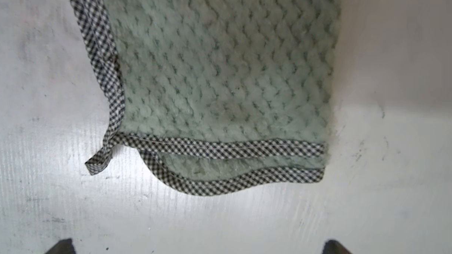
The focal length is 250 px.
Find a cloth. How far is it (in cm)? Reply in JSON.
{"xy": [208, 15], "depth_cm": 11.8}
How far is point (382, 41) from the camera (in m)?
0.136
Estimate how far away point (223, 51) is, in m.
0.123
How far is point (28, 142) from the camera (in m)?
0.175
